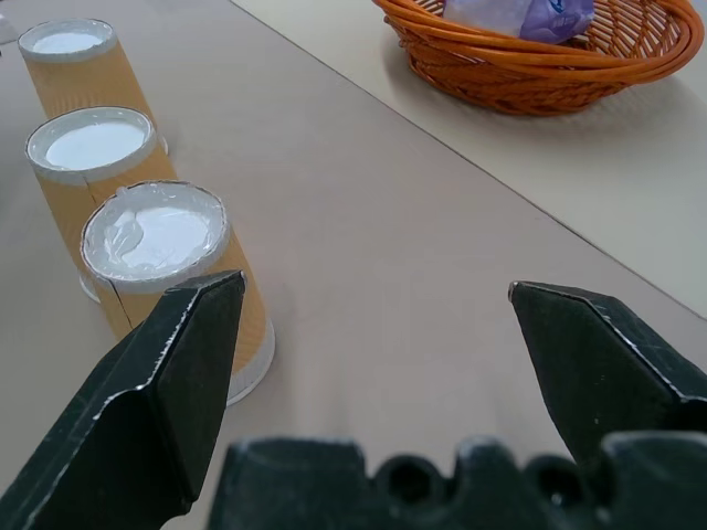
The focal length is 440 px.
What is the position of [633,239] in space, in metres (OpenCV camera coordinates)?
(0.184, -0.016, 0.280)

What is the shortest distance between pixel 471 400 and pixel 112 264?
6.33 inches

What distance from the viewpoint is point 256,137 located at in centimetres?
34.4

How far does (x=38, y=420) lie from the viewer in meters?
0.19

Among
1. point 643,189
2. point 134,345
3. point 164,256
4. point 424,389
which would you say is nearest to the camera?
point 134,345

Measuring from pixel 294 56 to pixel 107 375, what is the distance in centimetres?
44.7

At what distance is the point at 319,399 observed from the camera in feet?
0.66

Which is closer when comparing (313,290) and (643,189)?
(313,290)

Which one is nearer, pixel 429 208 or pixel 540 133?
pixel 429 208

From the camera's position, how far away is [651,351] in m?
0.07

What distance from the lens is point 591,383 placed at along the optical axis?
7.4 cm

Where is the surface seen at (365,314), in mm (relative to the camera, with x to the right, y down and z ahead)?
(9, 26, 233)

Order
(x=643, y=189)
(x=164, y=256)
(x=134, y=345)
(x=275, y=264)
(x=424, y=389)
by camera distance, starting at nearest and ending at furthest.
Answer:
(x=134, y=345), (x=164, y=256), (x=424, y=389), (x=275, y=264), (x=643, y=189)

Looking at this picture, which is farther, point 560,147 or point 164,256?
point 560,147

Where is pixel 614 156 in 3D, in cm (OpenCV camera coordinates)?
(20.9, -8.5, 34.0)

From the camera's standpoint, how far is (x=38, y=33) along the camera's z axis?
250 millimetres

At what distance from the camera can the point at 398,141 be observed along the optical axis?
0.34 metres

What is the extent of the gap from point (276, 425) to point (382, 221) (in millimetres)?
144

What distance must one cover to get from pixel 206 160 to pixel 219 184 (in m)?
0.03

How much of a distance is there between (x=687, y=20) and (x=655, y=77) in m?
0.09

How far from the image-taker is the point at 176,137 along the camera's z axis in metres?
0.34

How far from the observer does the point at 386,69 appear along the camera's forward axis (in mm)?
428

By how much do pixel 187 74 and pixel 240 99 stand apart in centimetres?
7.4
